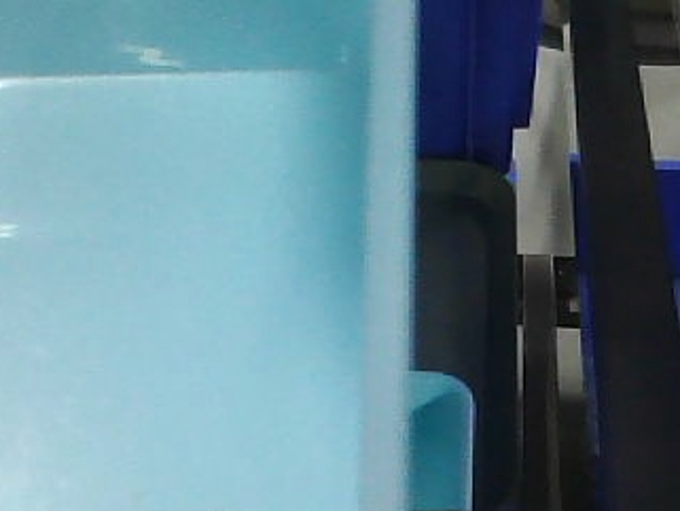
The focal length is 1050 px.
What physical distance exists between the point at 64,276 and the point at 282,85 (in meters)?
0.065

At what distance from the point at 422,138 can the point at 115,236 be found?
0.380 meters

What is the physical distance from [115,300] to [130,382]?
0.058ft

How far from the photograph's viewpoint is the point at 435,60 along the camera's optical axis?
21.40 inches

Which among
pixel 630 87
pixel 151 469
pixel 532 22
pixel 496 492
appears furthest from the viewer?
pixel 630 87

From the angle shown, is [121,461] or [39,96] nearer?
[121,461]

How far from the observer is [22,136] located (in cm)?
23.0

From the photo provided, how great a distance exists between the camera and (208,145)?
23.1cm

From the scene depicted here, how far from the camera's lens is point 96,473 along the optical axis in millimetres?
206

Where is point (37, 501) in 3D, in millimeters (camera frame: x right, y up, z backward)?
(-59, -48, -205)

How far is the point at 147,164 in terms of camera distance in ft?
0.748

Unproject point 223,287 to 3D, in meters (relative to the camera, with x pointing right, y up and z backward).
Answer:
(-0.024, -0.007, -0.219)

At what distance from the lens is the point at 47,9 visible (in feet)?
0.740

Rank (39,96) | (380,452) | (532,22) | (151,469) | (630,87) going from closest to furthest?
(380,452) < (151,469) < (39,96) < (532,22) < (630,87)

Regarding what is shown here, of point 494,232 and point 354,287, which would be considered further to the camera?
point 494,232

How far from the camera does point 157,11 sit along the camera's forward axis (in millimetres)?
226

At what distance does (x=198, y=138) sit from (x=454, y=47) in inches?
13.00

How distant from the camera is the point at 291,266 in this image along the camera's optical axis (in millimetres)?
224

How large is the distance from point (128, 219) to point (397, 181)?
4.58 inches

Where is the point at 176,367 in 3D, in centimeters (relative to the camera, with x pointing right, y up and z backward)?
(-3.3, -2.3, -21.3)

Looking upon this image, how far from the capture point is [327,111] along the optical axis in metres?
0.243

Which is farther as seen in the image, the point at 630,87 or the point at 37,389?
the point at 630,87

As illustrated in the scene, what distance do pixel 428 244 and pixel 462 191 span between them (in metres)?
0.059
